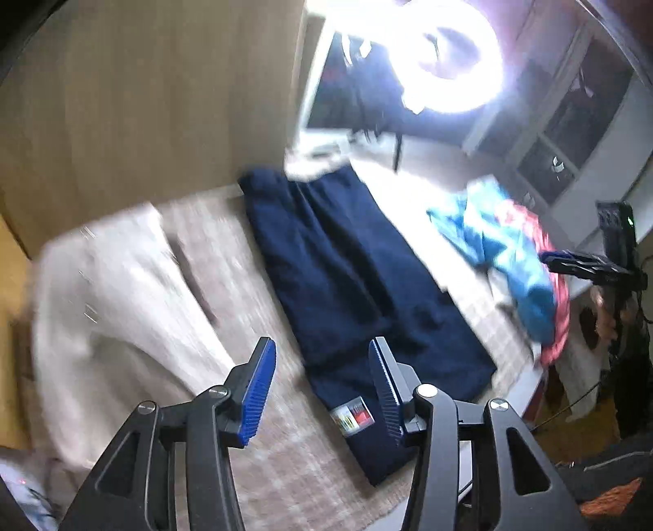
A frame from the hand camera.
Operator: Which is farther out, point [440, 471] or point [297, 220]?
Robot: Point [297, 220].
Operator: Determine whether point [363, 157] or point [398, 206] is closer to the camera.
Robot: Point [398, 206].
Operator: More than 23 centimeters between the camera and point [288, 104]? (yes/no)
Robot: Yes.
Operator: how far away is point [451, 420] from the camera in this shot
Round it.
Robot: 6 centimeters.
Operator: Estimate the camera's range to point [517, 257]. Round it.
Robot: 39 centimeters.
